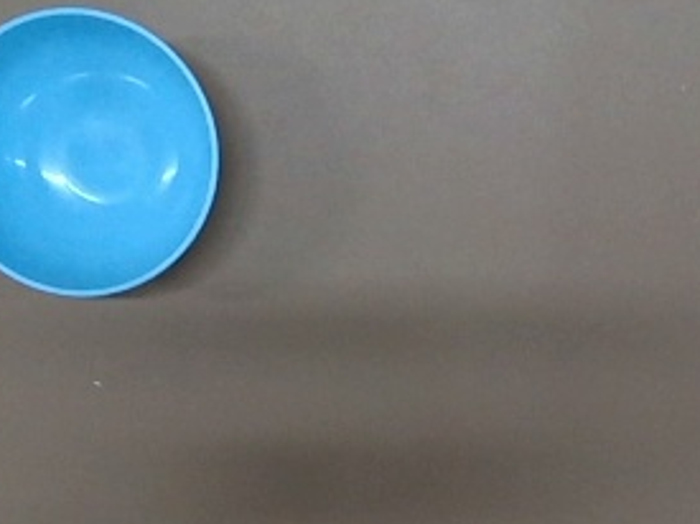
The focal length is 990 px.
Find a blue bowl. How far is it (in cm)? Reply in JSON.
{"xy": [72, 128], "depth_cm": 49.9}
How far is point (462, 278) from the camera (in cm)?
51.9
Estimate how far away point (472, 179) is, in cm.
51.1
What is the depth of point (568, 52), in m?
0.50
